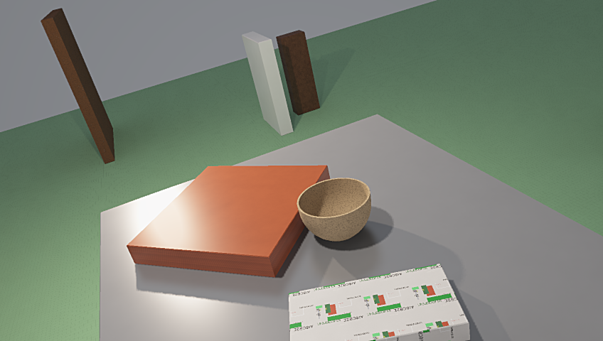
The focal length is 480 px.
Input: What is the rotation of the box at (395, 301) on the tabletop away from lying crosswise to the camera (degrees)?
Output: 3°
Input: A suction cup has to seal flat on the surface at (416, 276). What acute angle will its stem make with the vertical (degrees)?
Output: 0°
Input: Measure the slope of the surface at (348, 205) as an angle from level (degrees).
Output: 56°
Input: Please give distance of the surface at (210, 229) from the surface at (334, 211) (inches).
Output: 7 inches
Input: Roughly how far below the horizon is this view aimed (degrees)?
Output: 27°
